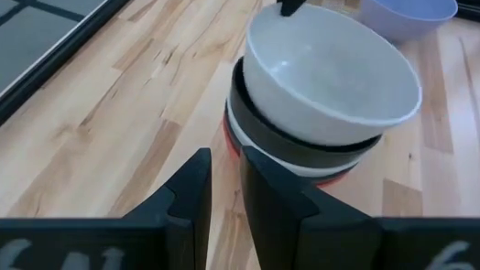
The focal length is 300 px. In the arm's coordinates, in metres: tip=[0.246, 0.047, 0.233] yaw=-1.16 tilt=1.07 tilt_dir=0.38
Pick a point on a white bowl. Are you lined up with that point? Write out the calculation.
White bowl: at (333, 83)
Going straight down, the gripper lands: below the image
Offset right in the image ≈ 0.134 m
Offset up in the image ≈ 0.158 m
Image right, in the arm's axes = (cos(yaw), sin(yaw)) = (cos(-1.16), sin(-1.16)) = (0.399, -0.917)
Image up, in the arm's axes = (-sin(yaw), cos(yaw)) = (0.917, 0.399)
Move = offset right * image right + offset up * image up = 0.134 * (0.399, -0.917) + 0.158 * (0.917, 0.399) = (0.198, -0.060) m
Target = tip + move = (0.246, 0.047) + (0.198, -0.060) = (0.444, -0.013) m
Length of the move = sqrt(0.198^2 + (-0.060)^2) = 0.207 m
Lined up (within 0.02 m)? 0.207 >= 0.02, so no
